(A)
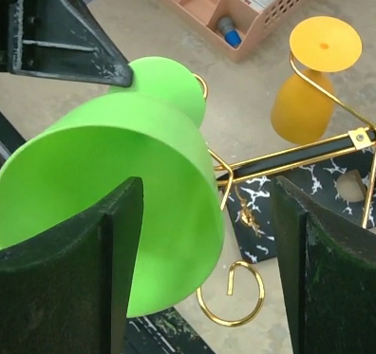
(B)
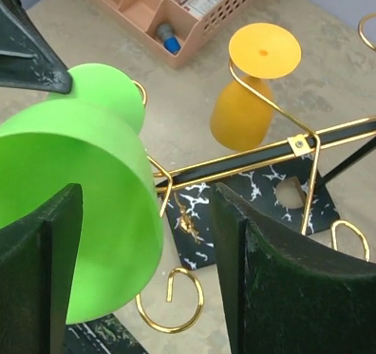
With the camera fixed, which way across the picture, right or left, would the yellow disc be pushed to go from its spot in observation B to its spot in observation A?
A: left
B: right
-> B
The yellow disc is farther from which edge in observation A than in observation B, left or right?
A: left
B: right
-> A
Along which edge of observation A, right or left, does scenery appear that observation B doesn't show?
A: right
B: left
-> B
